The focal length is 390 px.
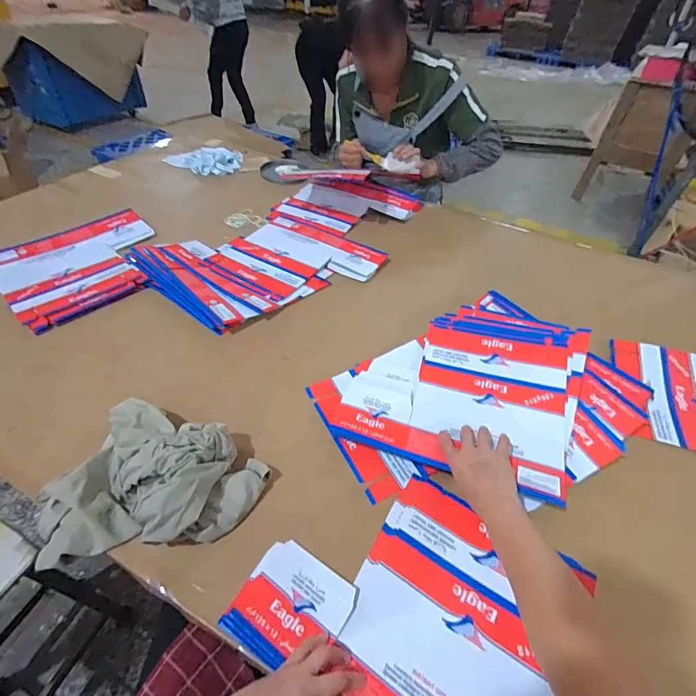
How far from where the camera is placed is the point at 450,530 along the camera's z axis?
1.752ft

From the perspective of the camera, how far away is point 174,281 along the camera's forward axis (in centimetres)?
84.8

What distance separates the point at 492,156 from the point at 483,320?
68.1 centimetres

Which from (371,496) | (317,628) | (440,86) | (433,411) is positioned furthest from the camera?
(440,86)

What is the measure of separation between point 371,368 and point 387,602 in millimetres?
367

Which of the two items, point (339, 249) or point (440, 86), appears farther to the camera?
point (440, 86)

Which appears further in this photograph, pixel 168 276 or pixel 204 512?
pixel 168 276

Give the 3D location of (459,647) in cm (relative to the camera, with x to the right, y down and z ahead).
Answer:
(12.6, 34.0, 43.7)

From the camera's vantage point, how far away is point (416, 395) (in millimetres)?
661

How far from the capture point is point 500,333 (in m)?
0.730

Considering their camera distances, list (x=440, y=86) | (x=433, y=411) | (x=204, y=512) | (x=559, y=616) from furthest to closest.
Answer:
1. (x=440, y=86)
2. (x=433, y=411)
3. (x=204, y=512)
4. (x=559, y=616)

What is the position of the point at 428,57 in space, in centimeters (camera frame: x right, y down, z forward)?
(22.1, -79.2, 105.1)

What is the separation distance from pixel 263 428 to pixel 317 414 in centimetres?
9.3

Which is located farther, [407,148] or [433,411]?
[407,148]

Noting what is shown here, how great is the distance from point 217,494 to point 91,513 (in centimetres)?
15.2

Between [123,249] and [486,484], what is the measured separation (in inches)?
37.44

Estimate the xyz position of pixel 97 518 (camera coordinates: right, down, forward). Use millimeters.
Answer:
(-315, 214, 485)

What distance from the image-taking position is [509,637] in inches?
17.30

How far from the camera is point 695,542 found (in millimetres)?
552

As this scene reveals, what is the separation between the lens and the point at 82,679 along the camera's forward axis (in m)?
0.896

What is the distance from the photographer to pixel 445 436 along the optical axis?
22.98 inches

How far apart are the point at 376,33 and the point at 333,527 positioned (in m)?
1.182

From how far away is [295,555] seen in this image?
0.492 meters
